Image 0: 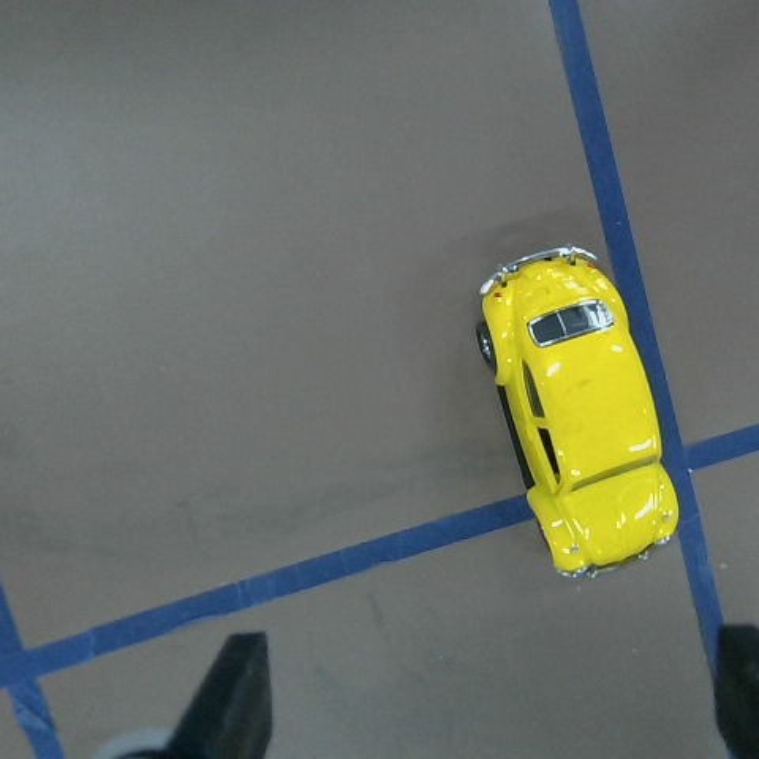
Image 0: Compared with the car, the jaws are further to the left in the image.
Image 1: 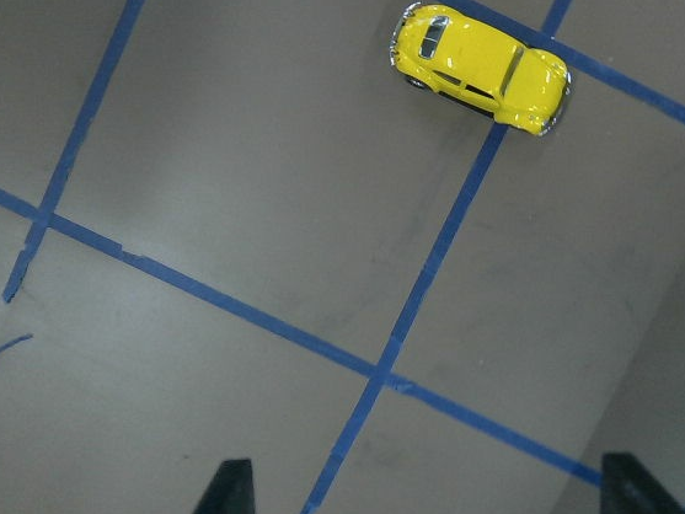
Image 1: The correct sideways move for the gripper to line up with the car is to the right.
